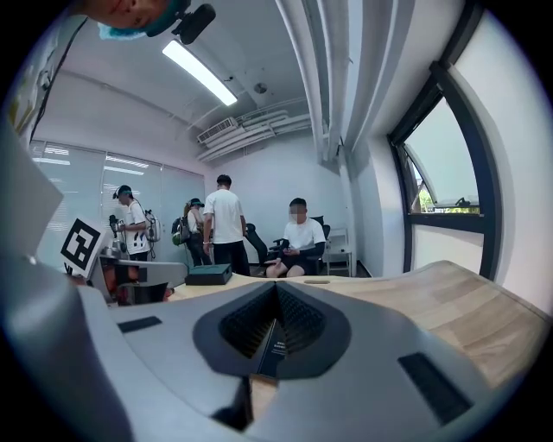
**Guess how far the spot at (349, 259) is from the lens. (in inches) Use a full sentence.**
The spot at (349, 259) has a depth from the camera of 69.7 inches.

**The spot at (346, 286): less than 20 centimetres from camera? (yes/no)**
no

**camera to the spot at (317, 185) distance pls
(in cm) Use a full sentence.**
The camera sees the spot at (317, 185) at a depth of 233.0 centimetres.

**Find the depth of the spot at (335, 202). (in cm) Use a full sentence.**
The spot at (335, 202) lies at roughly 222.4 centimetres from the camera.

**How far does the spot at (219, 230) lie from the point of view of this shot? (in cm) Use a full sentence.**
The spot at (219, 230) has a depth from the camera of 136.7 centimetres.

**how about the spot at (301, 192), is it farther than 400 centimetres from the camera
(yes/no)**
no

